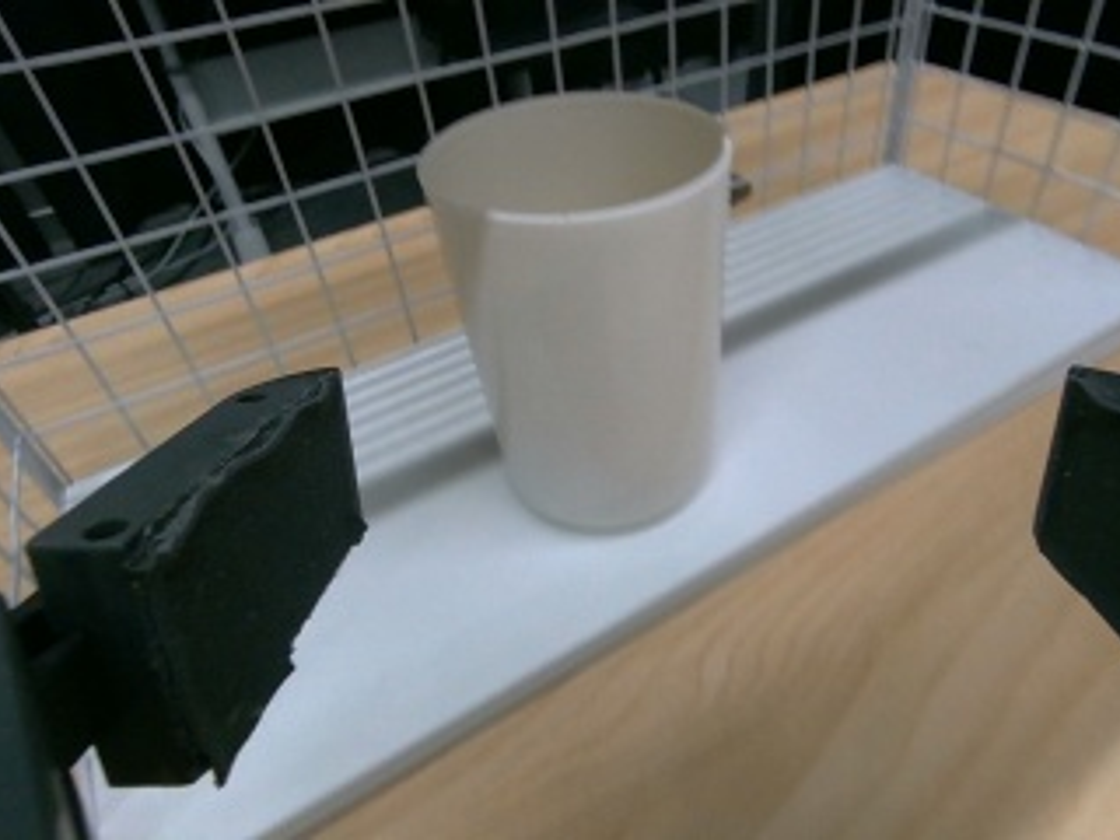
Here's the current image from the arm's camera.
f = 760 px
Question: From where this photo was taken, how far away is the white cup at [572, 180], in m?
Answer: Approximately 0.215 meters

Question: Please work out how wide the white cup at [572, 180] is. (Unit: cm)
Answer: Approximately 6.2 centimeters

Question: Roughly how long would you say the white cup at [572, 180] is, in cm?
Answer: Approximately 11.7 centimeters

